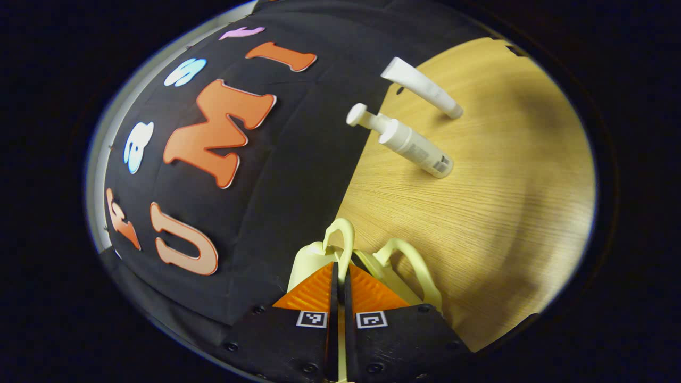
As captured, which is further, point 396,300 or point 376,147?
point 376,147

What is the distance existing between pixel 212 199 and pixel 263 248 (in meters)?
0.27

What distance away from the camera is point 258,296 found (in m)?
0.53

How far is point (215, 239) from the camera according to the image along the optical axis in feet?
1.51

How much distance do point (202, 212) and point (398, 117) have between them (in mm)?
734

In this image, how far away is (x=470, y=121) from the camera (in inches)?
8.15

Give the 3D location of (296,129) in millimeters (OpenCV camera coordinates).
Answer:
(-156, -261, 549)

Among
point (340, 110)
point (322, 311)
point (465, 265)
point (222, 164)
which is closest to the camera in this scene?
point (322, 311)

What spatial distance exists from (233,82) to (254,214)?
584 mm

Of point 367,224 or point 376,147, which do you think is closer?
point 367,224

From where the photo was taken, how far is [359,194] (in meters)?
0.52

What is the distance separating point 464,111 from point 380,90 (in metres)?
0.54

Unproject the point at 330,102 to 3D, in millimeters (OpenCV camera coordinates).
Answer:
(-38, -416, 590)

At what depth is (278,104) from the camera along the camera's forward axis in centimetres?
50.5

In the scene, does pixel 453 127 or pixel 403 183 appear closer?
pixel 453 127

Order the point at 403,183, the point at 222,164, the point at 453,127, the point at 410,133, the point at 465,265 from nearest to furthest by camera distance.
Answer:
1. the point at 465,265
2. the point at 410,133
3. the point at 453,127
4. the point at 403,183
5. the point at 222,164

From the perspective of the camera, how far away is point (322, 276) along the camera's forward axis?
0.367 feet

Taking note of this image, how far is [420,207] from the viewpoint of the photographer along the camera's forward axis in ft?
0.89

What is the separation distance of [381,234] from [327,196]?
32.7cm

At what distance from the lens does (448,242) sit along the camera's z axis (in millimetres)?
191

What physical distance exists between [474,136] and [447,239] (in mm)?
188

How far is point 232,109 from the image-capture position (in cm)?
43.6

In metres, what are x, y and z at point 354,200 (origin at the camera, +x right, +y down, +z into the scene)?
(0.045, 0.023, 0.549)
